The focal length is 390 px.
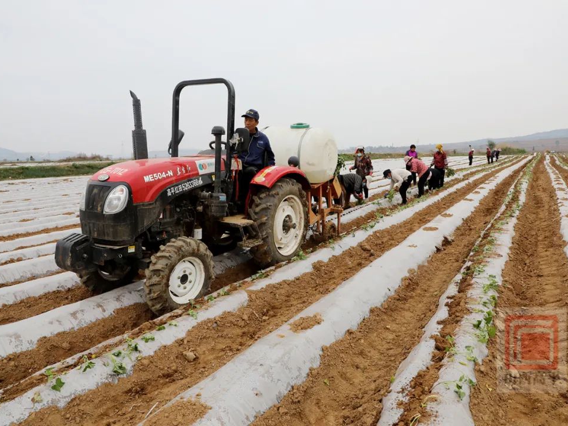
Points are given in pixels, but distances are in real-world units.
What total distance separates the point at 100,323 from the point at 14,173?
21.8 meters

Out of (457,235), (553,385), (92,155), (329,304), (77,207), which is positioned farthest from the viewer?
(92,155)

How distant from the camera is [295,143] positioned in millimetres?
5570

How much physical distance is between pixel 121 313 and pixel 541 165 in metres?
33.7

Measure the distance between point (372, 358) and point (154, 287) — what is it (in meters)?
1.93

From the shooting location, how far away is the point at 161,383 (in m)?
2.72

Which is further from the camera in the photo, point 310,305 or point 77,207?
point 77,207

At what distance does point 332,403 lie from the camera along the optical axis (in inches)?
101

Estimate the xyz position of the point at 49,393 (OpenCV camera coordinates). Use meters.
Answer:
(-1.46, 1.13, 2.43)

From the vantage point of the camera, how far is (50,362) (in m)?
3.15

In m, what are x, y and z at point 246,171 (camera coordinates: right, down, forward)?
(-0.46, -0.51, 4.76)

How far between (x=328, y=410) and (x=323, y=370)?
0.34 metres

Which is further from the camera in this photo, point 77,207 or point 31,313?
point 77,207

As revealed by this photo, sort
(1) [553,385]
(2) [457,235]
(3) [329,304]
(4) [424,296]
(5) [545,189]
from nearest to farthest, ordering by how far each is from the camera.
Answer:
(1) [553,385], (3) [329,304], (4) [424,296], (2) [457,235], (5) [545,189]

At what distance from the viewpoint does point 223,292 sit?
387cm

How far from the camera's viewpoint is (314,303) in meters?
3.73

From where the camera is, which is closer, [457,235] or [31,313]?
[31,313]

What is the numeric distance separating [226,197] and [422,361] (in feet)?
8.61

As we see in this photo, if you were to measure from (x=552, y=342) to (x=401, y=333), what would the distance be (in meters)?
1.21

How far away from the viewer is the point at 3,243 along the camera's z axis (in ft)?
20.6

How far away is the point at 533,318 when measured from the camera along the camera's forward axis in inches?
143

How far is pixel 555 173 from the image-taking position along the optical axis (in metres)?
21.0

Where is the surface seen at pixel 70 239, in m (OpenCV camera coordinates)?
(-1.98, 0.24, 3.59)
